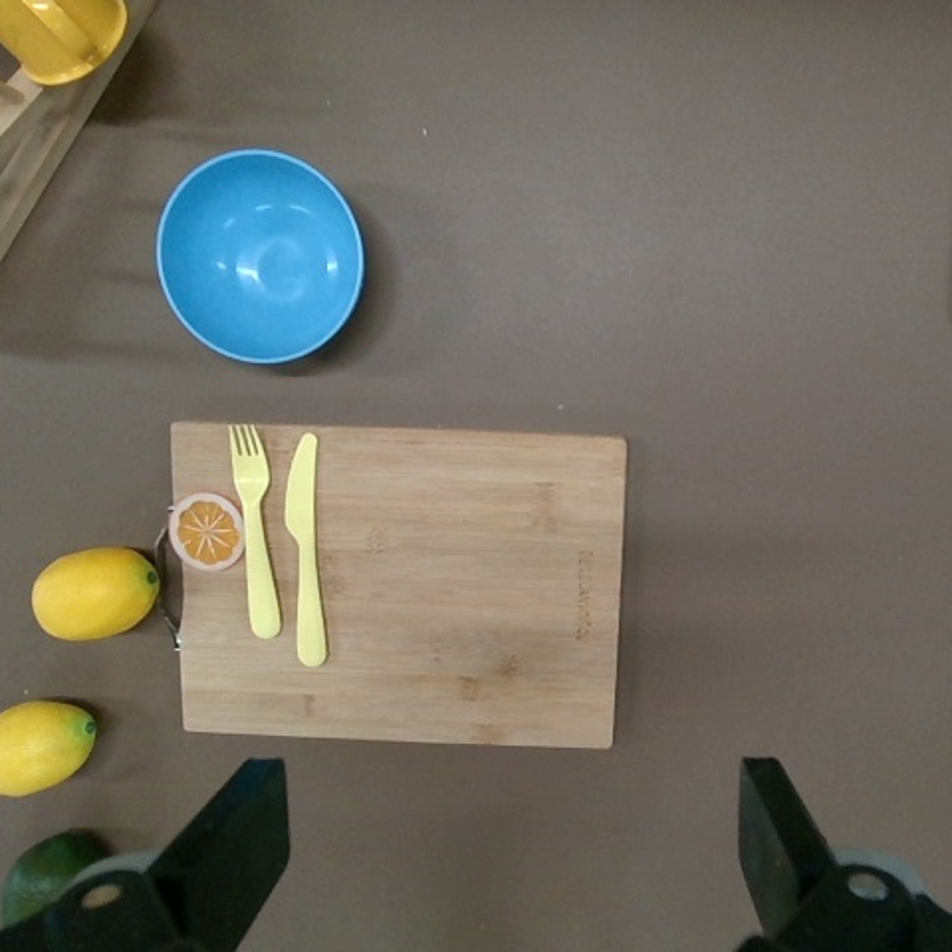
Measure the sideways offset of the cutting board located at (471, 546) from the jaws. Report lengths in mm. left 58 mm
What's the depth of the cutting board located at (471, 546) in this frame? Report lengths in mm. 561 mm
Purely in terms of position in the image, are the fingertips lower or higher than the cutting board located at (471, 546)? lower
